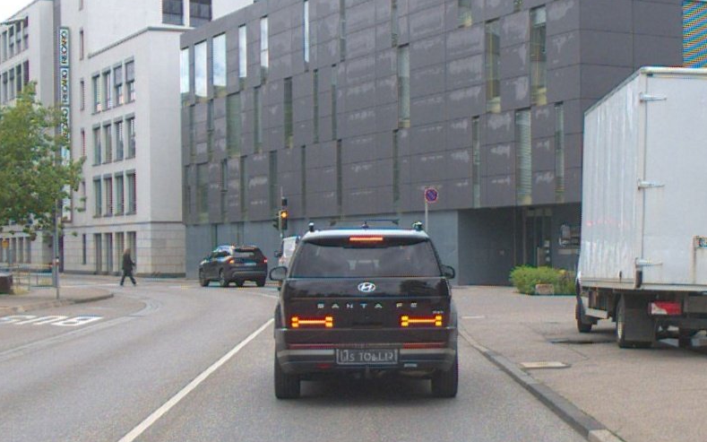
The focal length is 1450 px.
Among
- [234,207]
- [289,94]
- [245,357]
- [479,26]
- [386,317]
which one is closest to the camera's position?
[386,317]

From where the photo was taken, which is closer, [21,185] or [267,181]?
[21,185]

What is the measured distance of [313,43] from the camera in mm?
66713

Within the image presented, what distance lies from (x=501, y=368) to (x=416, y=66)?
40.3 meters

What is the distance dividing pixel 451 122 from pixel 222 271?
38.8 feet

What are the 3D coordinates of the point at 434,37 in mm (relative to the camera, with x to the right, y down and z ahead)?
(3114, -6768, 56122)

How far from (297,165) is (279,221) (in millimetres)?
2862

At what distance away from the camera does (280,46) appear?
7074 cm

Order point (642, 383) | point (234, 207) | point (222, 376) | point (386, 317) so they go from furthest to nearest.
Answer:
point (234, 207)
point (222, 376)
point (642, 383)
point (386, 317)

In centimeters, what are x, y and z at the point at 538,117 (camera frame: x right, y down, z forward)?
(630, -338, 4944)

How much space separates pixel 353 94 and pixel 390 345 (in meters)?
49.3

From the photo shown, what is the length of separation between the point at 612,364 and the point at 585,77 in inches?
1222

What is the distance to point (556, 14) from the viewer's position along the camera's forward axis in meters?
48.5

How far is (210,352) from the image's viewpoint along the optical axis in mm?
21566

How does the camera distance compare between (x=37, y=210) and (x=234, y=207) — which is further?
(x=234, y=207)

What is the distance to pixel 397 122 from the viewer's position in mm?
59147

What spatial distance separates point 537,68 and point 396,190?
1112 cm

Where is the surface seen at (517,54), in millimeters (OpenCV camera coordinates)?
(5738, -5540, 50708)

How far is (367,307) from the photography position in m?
13.6

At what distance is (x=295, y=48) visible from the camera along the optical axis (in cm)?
6863

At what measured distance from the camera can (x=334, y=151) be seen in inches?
2543

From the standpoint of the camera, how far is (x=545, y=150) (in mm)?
49086

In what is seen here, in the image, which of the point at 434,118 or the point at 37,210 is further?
the point at 434,118
